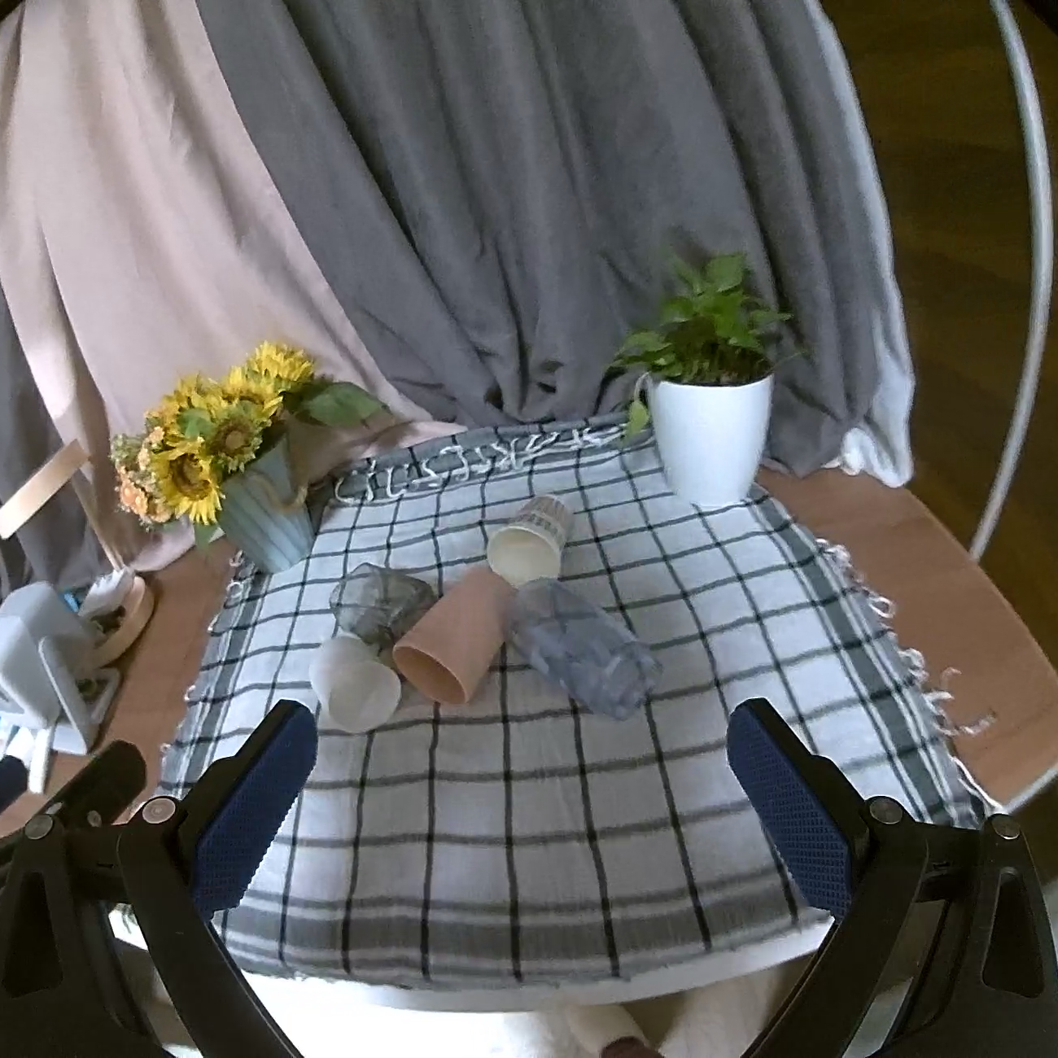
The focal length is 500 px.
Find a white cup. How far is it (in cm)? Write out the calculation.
Position in the image: (524, 548)
Edge pixels: (512, 520), (560, 568)
Span in the image = √((560 - 512)² + (568 - 520)²) = 68 px
True span ≈ 6.3 cm
Distance from the camera = focal length · true span / span in the image = 500 · 6.3 / 68 = 46.3 cm
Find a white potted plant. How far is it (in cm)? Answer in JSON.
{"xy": [710, 361], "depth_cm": 47.2}
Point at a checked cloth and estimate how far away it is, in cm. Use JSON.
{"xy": [506, 839], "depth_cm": 31.3}
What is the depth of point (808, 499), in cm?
52.6
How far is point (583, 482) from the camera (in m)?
0.627
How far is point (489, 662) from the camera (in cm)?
40.7
